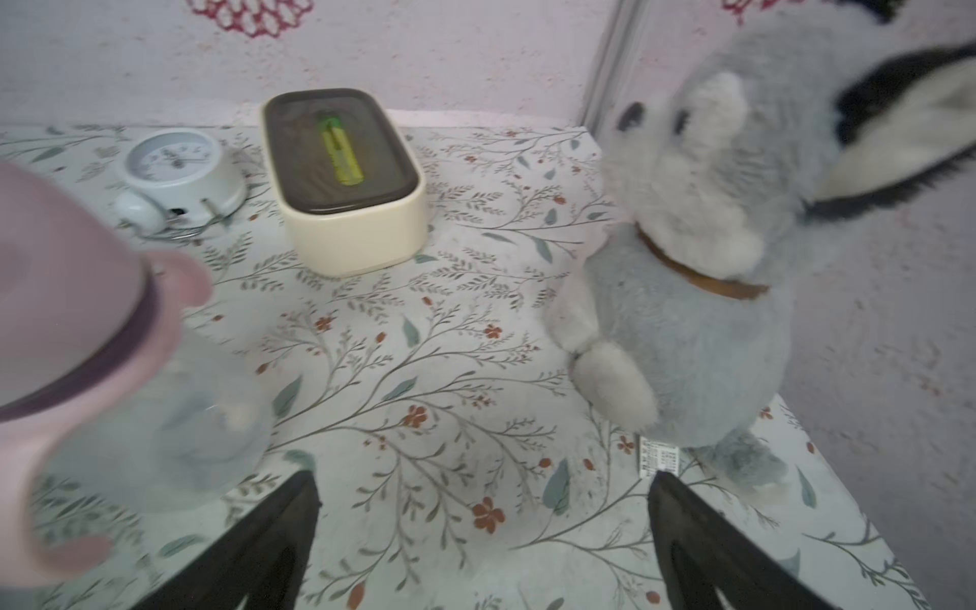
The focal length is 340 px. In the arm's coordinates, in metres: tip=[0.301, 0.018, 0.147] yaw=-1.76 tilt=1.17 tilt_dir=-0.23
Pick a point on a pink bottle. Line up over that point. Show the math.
Pink bottle: at (130, 407)
Where the gripper would land: (464, 554)
Gap right in the picture ≈ -0.141 m
Gap up in the picture ≈ 0.033 m
Picture right, in the arm's axes = (cos(yaw), sin(yaw)) = (cos(-1.76), sin(-1.76)) = (-0.188, -0.982)
Picture up, in the arm's axes = (-sin(yaw), cos(yaw)) = (0.982, -0.188)
Move = gap right * picture right + gap up * picture up = -0.141 * (-0.188, -0.982) + 0.033 * (0.982, -0.188) = (0.059, 0.132) m
Goal = tip + move = (0.301, 0.018) + (0.059, 0.132) = (0.360, 0.150) m
Distance to move = sqrt(0.059^2 + 0.132^2) = 0.145 m
Lined up before moving (within 0.02 m)? 0.145 >= 0.02, so no
